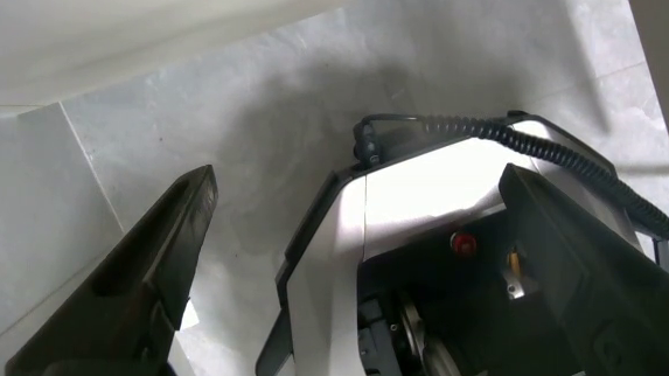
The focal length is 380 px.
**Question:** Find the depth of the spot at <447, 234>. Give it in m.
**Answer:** 0.456 metres

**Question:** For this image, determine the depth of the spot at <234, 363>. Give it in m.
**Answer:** 0.720 metres

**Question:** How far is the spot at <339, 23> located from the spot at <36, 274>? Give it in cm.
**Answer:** 52.6 centimetres

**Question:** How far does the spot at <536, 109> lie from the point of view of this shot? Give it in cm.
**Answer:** 68.3 centimetres

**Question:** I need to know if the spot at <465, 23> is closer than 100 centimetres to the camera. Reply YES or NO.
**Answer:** YES

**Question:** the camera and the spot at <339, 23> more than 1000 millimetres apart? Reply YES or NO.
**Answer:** NO

